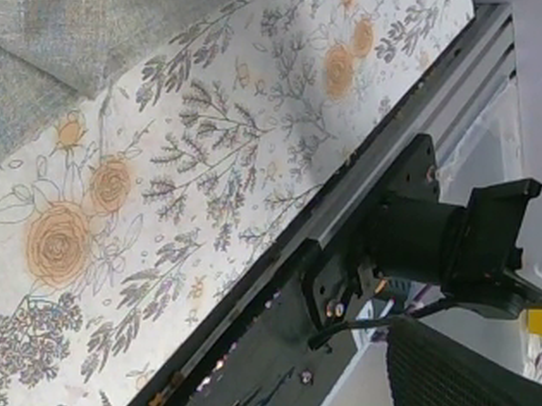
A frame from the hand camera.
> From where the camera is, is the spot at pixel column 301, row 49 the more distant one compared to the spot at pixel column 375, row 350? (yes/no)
no
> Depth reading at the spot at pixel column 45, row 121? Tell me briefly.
32.9 cm, roughly.
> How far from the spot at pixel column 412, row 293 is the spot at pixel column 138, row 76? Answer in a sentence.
My estimate is 37.2 cm.
